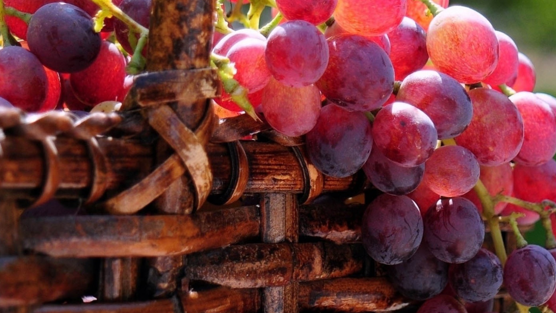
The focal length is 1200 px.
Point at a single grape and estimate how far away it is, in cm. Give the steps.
Position in the image: (492, 128)
Edge pixels: (489, 88), (496, 164)
Span in the image = sqrt((496 - 489)^2 + (164 - 88)^2) = 76 px
True span: about 2.2 cm
Distance from the camera = focal length * true span / span in the image = 1200 * 2.2 / 76 = 34.7 cm
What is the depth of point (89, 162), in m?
0.283
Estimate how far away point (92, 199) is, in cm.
28.6
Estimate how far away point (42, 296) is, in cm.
27.9
